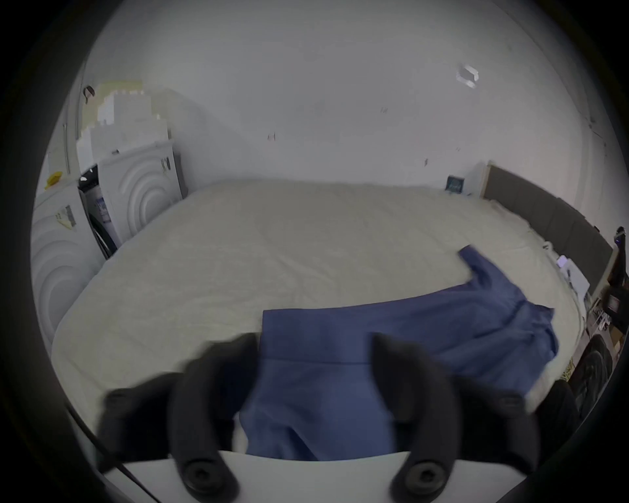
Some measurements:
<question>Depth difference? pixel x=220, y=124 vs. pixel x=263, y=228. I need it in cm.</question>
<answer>33.1 centimetres.</answer>
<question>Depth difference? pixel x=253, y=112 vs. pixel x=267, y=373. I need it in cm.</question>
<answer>60.8 centimetres.</answer>
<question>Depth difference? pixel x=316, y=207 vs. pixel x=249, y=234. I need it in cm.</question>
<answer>16.6 centimetres.</answer>
